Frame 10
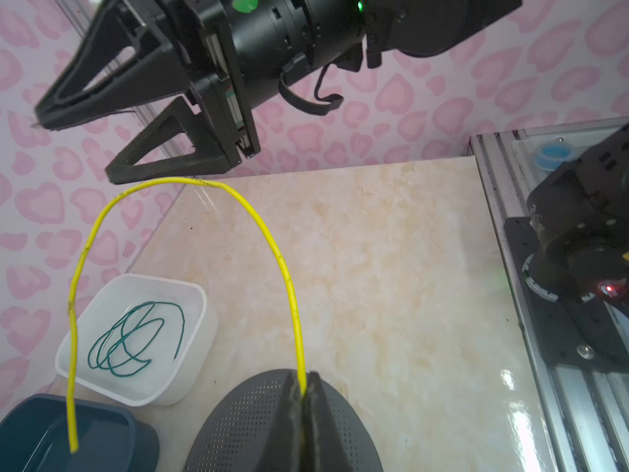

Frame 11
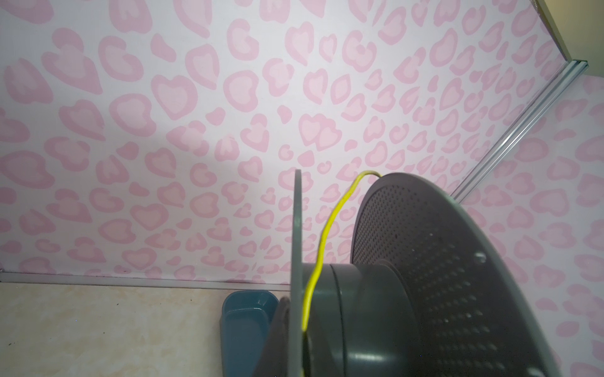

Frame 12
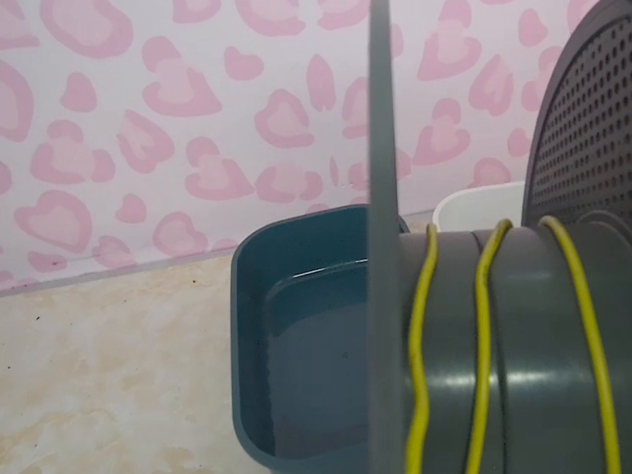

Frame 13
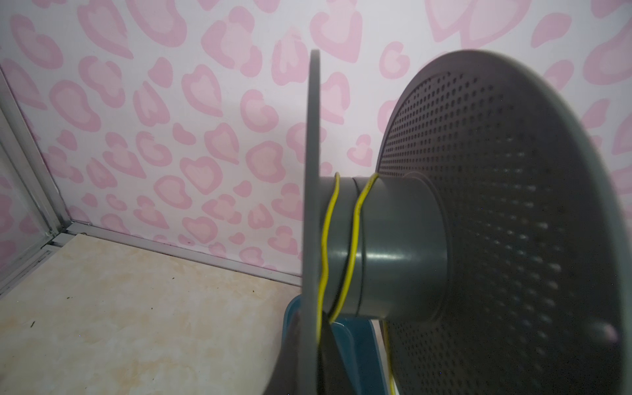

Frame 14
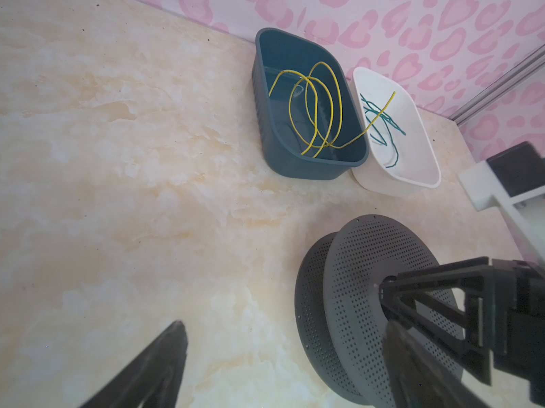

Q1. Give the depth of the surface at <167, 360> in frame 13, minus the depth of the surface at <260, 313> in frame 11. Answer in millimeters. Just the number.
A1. -277

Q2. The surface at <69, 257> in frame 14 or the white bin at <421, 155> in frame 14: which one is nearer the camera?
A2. surface at <69, 257> in frame 14

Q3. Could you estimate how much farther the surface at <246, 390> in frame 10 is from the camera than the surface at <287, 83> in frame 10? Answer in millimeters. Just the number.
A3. 123

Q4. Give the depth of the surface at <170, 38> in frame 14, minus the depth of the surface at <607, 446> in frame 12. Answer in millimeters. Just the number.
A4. 281

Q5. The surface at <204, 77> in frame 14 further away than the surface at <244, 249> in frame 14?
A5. yes

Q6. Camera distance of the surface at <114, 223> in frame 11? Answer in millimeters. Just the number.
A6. 470

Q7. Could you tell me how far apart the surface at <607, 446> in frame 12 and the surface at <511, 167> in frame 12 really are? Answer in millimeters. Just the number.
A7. 521

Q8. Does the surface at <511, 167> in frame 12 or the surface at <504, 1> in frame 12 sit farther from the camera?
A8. surface at <511, 167> in frame 12

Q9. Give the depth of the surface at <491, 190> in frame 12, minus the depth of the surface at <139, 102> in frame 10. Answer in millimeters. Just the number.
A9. 336

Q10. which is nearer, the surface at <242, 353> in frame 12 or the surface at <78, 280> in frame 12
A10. surface at <242, 353> in frame 12

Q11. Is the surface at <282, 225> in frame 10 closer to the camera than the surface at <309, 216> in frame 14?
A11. no

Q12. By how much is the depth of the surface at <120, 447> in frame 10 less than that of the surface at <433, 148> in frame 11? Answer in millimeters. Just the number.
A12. 289

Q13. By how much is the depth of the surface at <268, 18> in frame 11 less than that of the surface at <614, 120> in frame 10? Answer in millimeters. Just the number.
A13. 125

